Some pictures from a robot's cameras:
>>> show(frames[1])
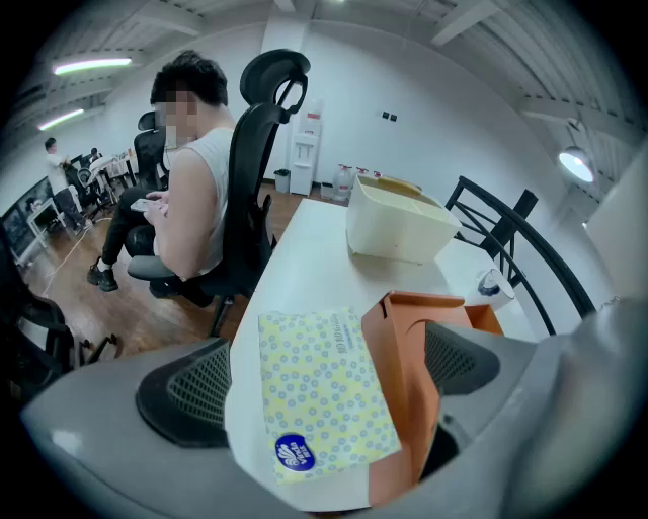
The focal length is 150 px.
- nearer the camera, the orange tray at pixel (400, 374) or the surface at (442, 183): orange tray at pixel (400, 374)
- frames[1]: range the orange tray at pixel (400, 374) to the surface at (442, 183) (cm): 249.7
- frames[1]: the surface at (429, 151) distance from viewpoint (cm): 149.4
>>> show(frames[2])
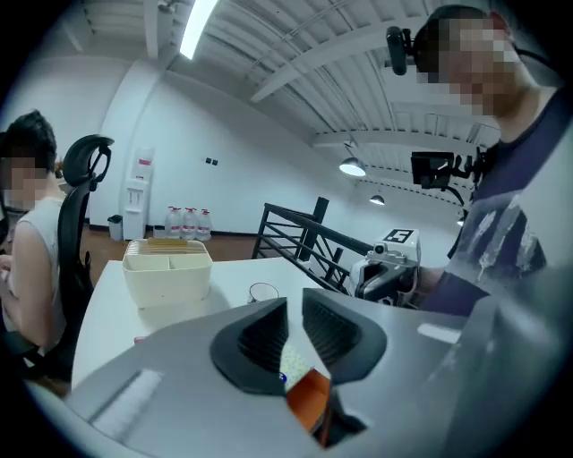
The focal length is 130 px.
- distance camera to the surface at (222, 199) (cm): 199.2
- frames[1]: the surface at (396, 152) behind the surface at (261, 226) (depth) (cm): 109.6
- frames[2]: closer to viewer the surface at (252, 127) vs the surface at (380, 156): surface at (252, 127)
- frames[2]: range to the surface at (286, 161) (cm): 248.4
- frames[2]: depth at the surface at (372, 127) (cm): 190.2
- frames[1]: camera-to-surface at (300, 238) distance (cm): 30.7
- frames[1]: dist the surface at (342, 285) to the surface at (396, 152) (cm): 209.5
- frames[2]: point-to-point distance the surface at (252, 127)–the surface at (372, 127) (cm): 214.2
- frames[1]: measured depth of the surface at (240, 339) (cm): 15.7
